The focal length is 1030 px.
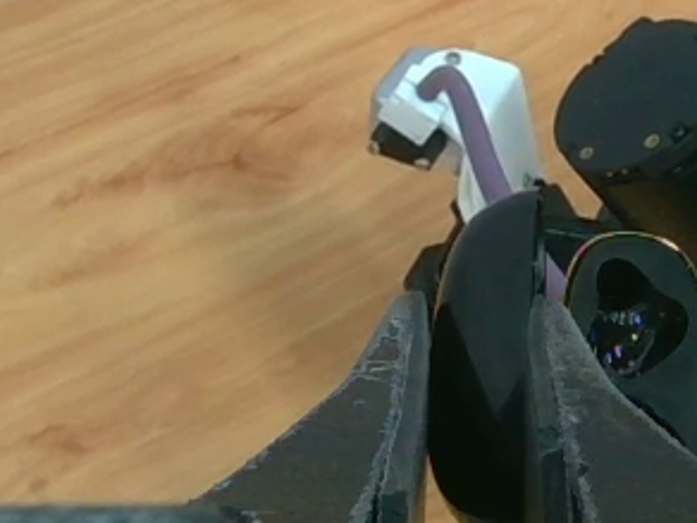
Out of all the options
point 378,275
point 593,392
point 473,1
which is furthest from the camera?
point 473,1

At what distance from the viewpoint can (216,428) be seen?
48.1 centimetres

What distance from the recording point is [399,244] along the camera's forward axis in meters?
0.522

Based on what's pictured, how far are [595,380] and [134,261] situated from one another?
1.398 feet

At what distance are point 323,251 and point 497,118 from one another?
0.182 metres

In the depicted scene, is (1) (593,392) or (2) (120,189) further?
(2) (120,189)

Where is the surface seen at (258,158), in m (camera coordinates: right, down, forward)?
(-0.044, -0.053, 0.541)

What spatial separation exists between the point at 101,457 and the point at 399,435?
40.0 cm

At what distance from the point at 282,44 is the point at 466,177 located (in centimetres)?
22.7

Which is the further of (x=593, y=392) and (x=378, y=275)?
(x=378, y=275)

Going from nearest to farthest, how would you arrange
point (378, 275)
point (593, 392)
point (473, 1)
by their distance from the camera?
point (593, 392) < point (378, 275) < point (473, 1)

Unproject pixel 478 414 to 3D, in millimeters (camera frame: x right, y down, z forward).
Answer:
(17, 20, 136)

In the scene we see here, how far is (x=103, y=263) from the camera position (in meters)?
0.513

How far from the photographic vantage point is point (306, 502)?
0.263 ft

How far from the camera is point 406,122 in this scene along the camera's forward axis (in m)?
0.357

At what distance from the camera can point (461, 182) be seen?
38.3 cm

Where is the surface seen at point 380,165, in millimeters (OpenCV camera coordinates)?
(18, -50, 542)

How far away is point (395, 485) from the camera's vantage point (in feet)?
0.280

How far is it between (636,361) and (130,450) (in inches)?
14.03

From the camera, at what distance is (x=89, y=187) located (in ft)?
1.742

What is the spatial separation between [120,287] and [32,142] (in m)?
0.094

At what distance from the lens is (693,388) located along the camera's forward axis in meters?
0.151
